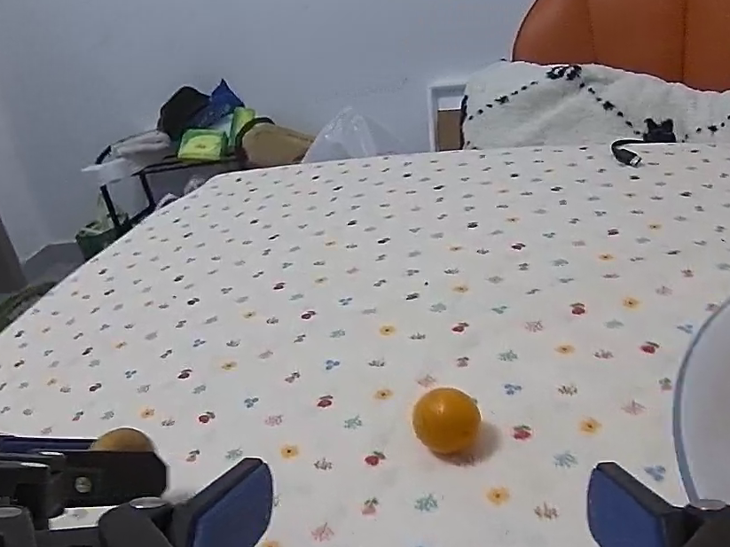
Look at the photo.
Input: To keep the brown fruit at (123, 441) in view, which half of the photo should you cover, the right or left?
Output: right
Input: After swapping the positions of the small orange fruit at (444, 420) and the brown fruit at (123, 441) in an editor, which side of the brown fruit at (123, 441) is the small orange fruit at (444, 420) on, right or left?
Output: left
